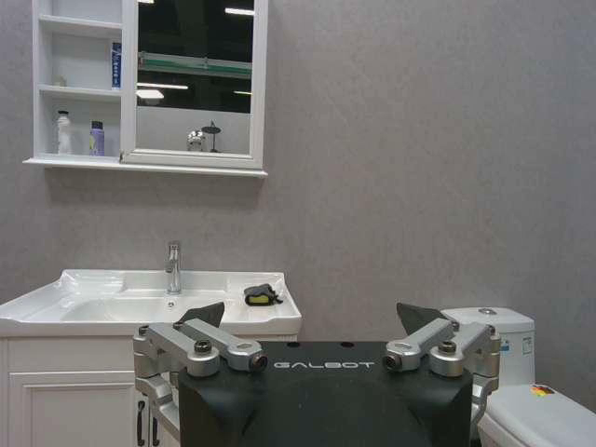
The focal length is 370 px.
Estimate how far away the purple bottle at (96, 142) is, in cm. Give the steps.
Physical span: about 11.4 cm
Endpoints: (96, 121), (96, 155)
Span in pixels = 155 - 121 = 34 px
Distance from the camera = focal length * physical span / span in pixels = 370 * 11.4 / 34 = 124.1 cm
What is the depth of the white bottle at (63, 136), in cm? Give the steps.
Physical span: about 14.6 cm
Endpoints: (63, 110), (64, 154)
Span in pixels = sqrt((64 - 63)^2 + (154 - 110)^2) = 44 px
Distance from the camera = focal length * physical span / span in pixels = 370 * 14.6 / 44 = 122.8 cm
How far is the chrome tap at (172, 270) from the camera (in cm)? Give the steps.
Physical span: about 18.8 cm
Endpoints: (172, 241), (173, 293)
Span in pixels = sqrt((173 - 172)^2 + (293 - 241)^2) = 52 px
Distance from the camera = focal length * physical span / span in pixels = 370 * 18.8 / 52 = 133.8 cm
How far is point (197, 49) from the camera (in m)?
1.237
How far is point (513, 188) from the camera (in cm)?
155.6
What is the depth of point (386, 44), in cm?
142.5
